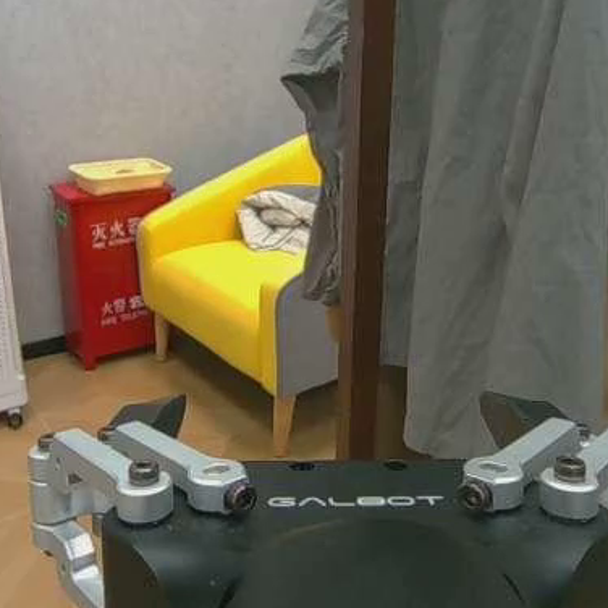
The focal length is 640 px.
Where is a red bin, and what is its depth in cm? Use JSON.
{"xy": [107, 316], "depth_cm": 203.0}
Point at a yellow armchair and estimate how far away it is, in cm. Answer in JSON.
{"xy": [232, 295], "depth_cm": 166.8}
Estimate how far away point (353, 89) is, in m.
0.637
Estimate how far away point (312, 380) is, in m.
1.587
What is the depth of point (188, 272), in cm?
183.6
